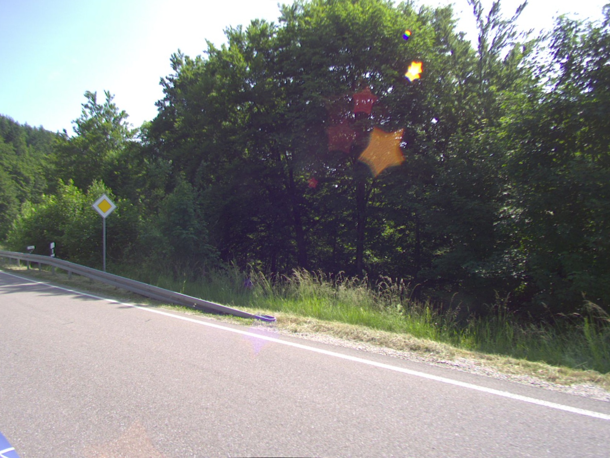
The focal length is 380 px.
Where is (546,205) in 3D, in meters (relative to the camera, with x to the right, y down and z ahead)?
(6.17, -0.60, 10.28)

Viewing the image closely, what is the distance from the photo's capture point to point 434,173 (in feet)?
55.4

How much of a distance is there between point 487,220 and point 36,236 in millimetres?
23512

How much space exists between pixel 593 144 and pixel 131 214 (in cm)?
1772

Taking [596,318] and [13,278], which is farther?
[13,278]

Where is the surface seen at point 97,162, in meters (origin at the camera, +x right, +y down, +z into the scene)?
(-29.15, -9.06, 51.34)

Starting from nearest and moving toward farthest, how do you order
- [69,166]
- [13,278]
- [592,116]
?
1. [592,116]
2. [13,278]
3. [69,166]

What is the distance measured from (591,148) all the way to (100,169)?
56957 mm

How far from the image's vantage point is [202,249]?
14352mm

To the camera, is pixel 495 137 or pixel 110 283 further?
pixel 495 137

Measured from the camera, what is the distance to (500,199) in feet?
48.0

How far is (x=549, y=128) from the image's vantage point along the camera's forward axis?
1028 cm

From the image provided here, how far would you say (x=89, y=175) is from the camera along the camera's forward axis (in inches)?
2008

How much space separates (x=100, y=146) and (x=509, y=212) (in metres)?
55.5

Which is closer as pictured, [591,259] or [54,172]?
[591,259]

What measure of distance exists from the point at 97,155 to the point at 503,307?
53.1m

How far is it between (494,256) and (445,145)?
6834 mm

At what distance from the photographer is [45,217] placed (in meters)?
22.3

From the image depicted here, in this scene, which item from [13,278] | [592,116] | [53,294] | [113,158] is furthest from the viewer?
[113,158]

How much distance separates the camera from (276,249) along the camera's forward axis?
81.0 ft

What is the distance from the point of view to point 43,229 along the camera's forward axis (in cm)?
2193

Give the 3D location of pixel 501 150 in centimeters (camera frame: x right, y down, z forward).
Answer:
(690, -269, 1400)

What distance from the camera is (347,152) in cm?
1644
